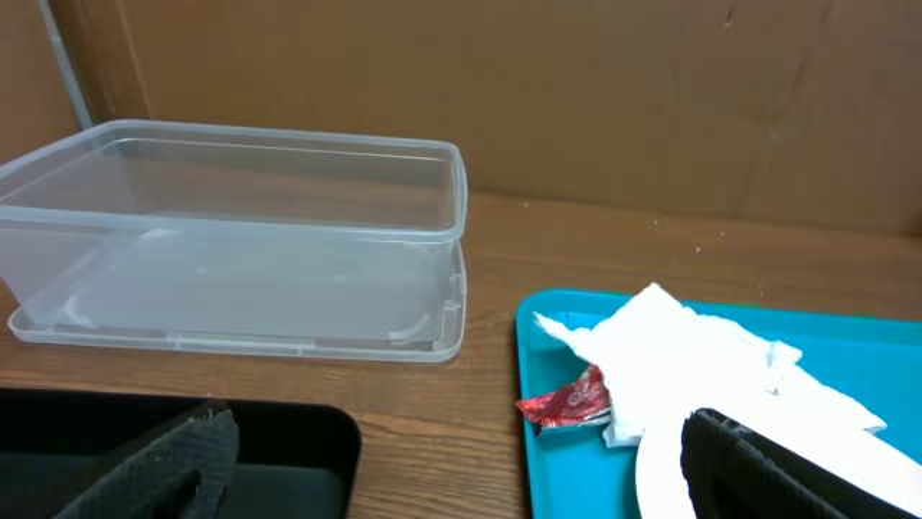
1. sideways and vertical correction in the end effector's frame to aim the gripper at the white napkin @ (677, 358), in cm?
The in-plane displacement from the gripper axis to the white napkin @ (677, 358) amounts to 15.3 centimetres right and 13.7 centimetres down.
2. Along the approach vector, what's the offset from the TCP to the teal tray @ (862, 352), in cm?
24.4 centimetres along the approach axis.
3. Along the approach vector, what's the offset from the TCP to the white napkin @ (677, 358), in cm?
That'd be 19.8 centimetres.
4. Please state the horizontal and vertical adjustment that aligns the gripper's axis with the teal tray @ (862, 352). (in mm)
To center the teal tray @ (862, 352) on the tool axis, the gripper moves 333 millimetres right and 166 millimetres down.
